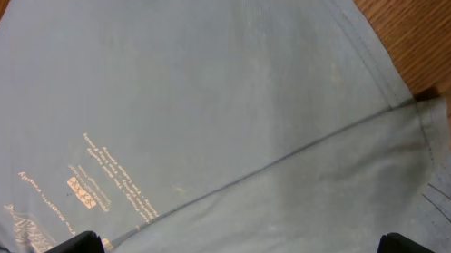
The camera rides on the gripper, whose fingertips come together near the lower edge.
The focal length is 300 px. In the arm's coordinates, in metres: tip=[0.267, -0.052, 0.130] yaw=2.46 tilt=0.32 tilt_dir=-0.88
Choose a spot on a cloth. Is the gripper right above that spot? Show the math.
Cloth: pixel (191, 120)
Where the gripper would land: (299, 123)
Gap right in the image: about -0.090 m
Gap up in the image: about -0.006 m
Image right, in the arm's axes = (cos(yaw), sin(yaw)) = (cos(2.46), sin(2.46)) = (-0.777, 0.630)
Image up, in the arm's axes = (-sin(yaw), cos(yaw)) = (-0.630, -0.777)
Move = gap right * image right + gap up * image up = -0.090 * (-0.777, 0.630) + (-0.006) * (-0.630, -0.777) = (0.074, -0.052) m
Goal = tip + move = (0.267, -0.052) + (0.074, -0.052) = (0.341, -0.104) m
Length of the move = sqrt(0.074^2 + (-0.052)^2) = 0.090 m
Lined up (within 0.02 m)? 0.090 >= 0.02, so no
